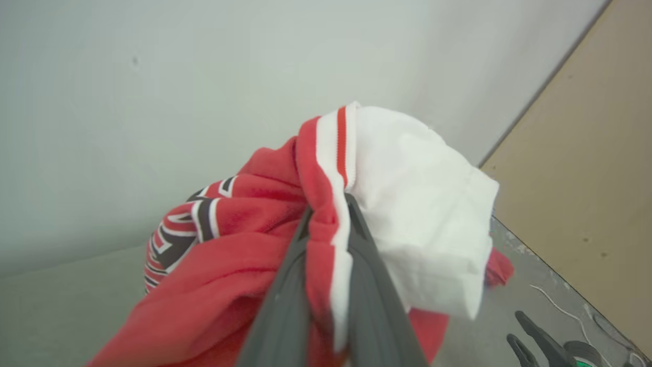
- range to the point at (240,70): 45.9cm
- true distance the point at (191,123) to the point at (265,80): 15.8cm
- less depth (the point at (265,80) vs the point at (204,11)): The point at (204,11)
